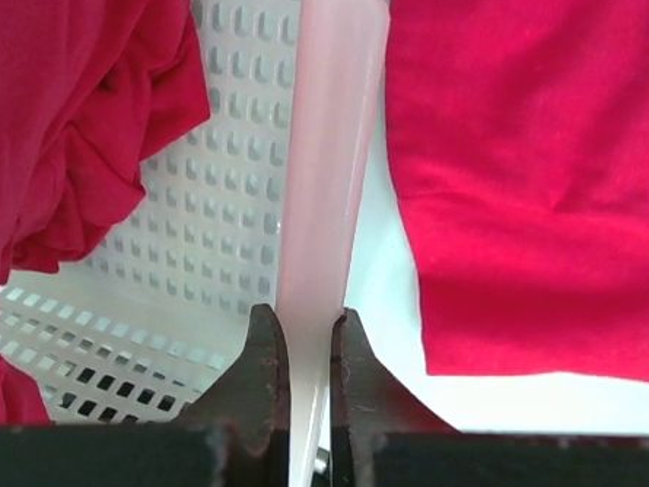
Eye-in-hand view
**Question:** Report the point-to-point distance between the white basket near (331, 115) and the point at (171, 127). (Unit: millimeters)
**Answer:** roughly 123 millimeters

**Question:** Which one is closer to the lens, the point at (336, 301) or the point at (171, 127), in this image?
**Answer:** the point at (336, 301)

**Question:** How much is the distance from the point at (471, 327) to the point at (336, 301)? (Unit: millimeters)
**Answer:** roughly 126 millimeters

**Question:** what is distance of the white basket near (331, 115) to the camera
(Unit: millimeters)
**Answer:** roughly 110 millimeters

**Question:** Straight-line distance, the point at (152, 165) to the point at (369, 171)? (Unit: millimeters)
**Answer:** roughly 98 millimeters

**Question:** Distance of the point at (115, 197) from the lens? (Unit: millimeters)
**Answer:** roughly 218 millimeters

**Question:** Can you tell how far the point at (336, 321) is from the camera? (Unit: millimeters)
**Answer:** roughly 130 millimeters

